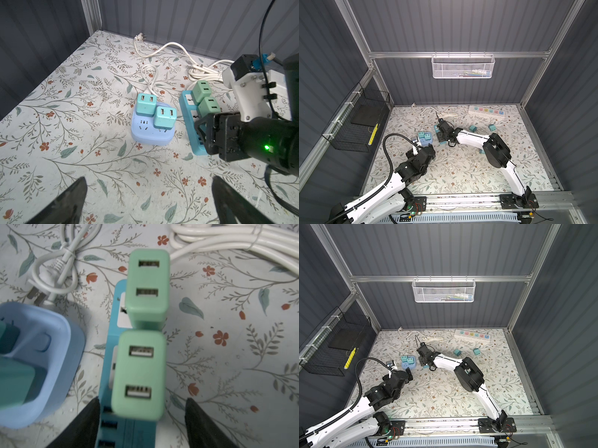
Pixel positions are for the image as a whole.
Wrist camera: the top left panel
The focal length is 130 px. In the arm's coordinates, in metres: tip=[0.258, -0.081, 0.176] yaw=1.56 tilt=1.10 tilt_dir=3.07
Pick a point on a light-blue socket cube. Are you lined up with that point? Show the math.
Light-blue socket cube: pixel (151, 135)
Going straight down, the gripper lands at: (138, 200)
Offset right in the image ≈ 0.024 m
Offset up in the image ≈ 0.104 m
Image right, in the arm's axes = (cos(yaw), sin(yaw)) = (cos(1.56), sin(1.56)) = (0.011, 1.000)
Image up, in the arm's axes = (-sin(yaw), cos(yaw)) = (-1.000, 0.011)
Move = offset right × image right + offset up × image up = 0.024 × (0.011, 1.000) + 0.104 × (-1.000, 0.011) = (-0.104, 0.025) m
New position = tip + move = (0.258, -0.081) + (-0.104, 0.025) = (0.154, -0.056) m
Distance to move = √((-0.104)² + 0.025²) = 0.107 m
Lined up (within 0.02 m)? 0.107 ≥ 0.02, so no
